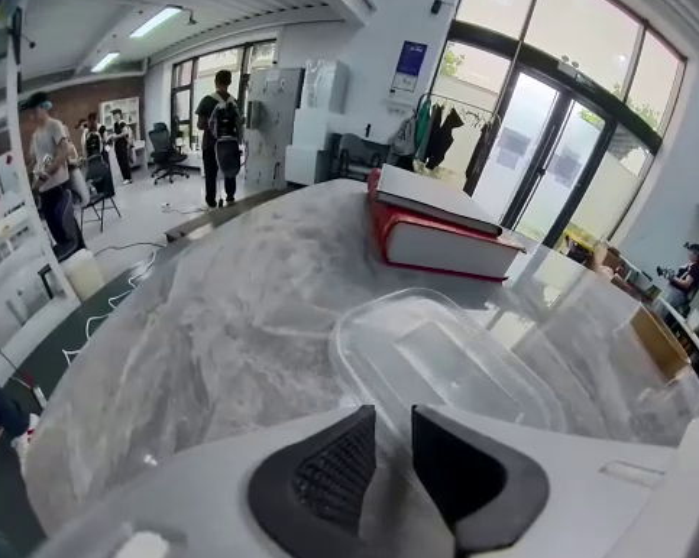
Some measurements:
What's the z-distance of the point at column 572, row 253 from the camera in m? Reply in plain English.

The distance from the camera to the point at column 572, row 253 is 2.15 metres.

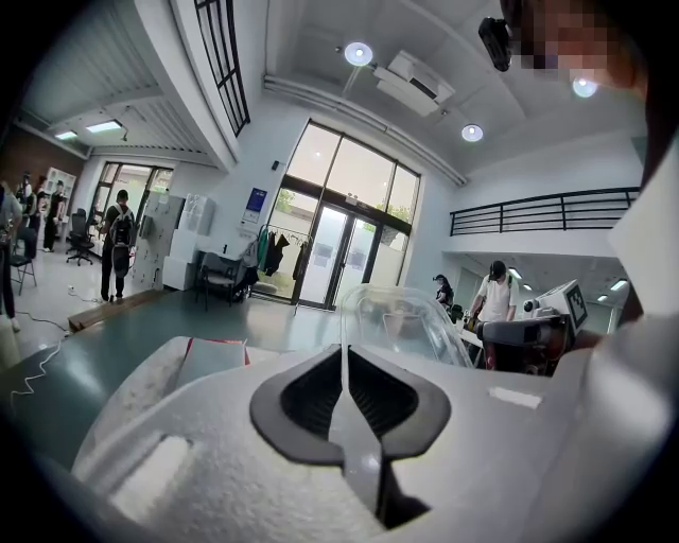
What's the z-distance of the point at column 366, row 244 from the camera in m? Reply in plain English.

The distance from the camera to the point at column 366, row 244 is 3.83 metres.

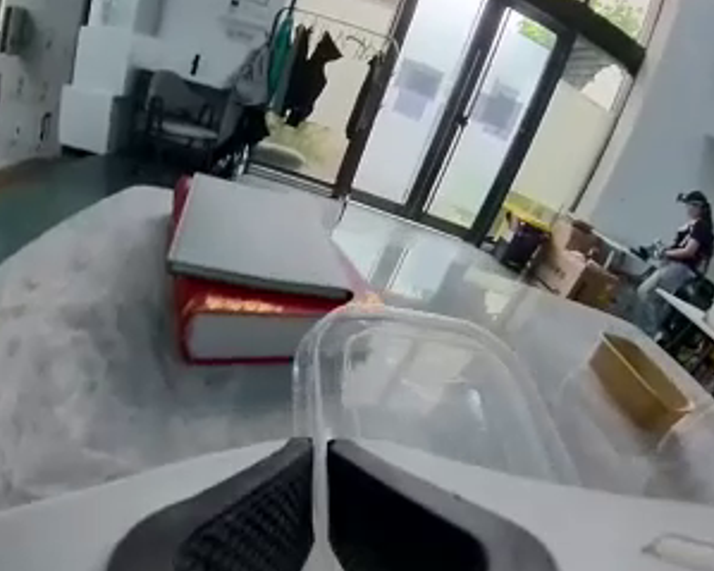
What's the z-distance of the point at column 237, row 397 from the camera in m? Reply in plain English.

The distance from the camera to the point at column 237, row 397 is 0.25 metres.

